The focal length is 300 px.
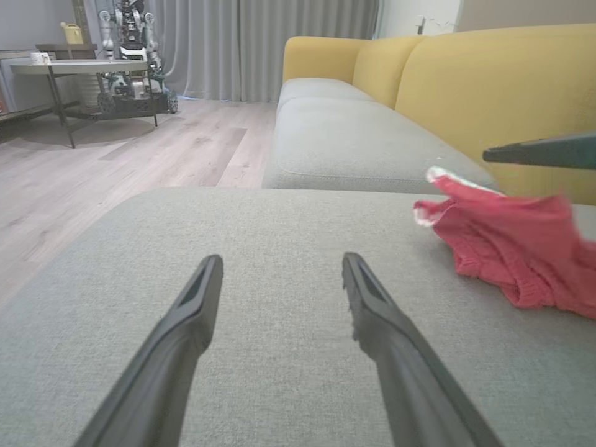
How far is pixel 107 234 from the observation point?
0.373m

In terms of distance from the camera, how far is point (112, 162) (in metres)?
1.627

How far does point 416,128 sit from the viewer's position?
1.055 metres

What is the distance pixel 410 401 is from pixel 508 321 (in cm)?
25.9

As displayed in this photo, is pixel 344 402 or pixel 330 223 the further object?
pixel 330 223

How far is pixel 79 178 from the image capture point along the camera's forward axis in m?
1.421

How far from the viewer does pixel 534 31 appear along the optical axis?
0.788 m

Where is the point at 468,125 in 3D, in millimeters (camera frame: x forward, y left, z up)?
(954, -517, 297)

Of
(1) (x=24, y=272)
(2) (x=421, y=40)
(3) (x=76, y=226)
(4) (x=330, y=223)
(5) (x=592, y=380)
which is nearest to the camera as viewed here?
(5) (x=592, y=380)

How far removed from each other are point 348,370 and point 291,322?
59 mm

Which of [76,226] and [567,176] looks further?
[76,226]

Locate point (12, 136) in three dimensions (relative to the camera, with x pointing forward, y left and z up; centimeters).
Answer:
(194.5, 197.4, 60.7)

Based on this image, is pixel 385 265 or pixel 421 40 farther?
pixel 421 40

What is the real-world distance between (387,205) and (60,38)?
3576 mm

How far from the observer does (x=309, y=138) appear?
2.857 feet

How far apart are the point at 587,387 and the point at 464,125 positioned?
35.97 inches

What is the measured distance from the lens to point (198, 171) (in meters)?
1.589

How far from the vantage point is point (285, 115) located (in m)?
1.270

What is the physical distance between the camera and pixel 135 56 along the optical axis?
97.52 inches

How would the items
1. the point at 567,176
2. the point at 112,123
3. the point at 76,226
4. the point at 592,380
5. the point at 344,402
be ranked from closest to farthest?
1. the point at 344,402
2. the point at 592,380
3. the point at 567,176
4. the point at 76,226
5. the point at 112,123

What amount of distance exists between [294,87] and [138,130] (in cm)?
120.6

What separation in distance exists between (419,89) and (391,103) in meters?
0.353

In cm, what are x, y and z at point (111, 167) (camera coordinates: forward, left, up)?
(156.2, 99.4, 30.1)
